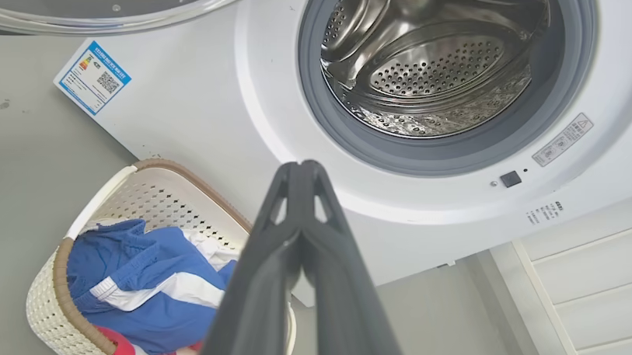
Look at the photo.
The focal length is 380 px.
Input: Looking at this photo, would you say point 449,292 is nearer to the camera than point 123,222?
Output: No
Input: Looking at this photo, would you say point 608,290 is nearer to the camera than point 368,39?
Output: No
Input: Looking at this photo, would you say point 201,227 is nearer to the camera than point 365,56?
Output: Yes
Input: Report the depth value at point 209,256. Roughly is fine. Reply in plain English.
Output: The camera is 575 mm from point 209,256.
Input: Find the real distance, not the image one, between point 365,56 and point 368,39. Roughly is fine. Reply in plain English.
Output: That's roughly 41 mm.
